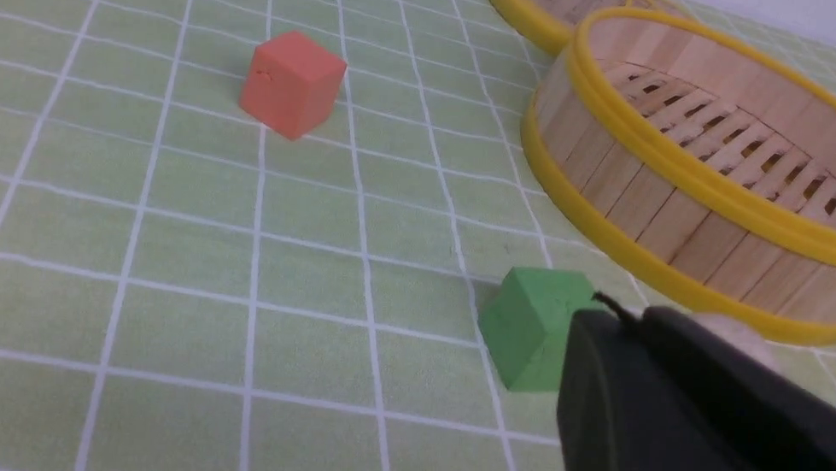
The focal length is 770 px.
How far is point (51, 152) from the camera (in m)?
0.325
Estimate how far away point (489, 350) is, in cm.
31.9
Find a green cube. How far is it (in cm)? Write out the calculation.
Position in the image: (533, 333)
Endpoints: (500, 380), (565, 270)
Span in pixels = √((565 − 500)² + (380 − 270)²) = 128 px
Physical span ≈ 5.2 cm
Distance = focal length × physical span ÷ span in pixels = 770 × 5.2 ÷ 128 = 31.3 cm
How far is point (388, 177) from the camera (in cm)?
39.6
